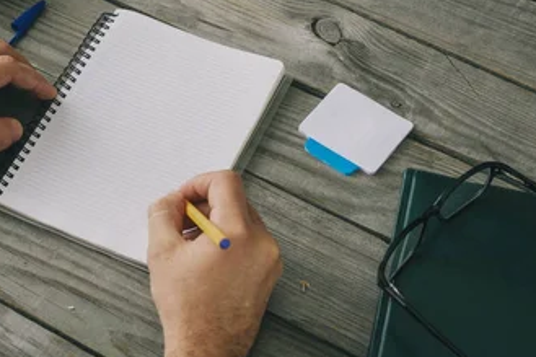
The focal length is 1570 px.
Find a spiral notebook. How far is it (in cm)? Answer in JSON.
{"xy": [137, 131], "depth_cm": 118.8}
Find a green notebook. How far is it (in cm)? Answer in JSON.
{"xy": [500, 326], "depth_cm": 107.6}
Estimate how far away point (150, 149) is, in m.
1.179
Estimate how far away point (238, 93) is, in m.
1.199
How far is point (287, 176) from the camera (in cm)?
117.5
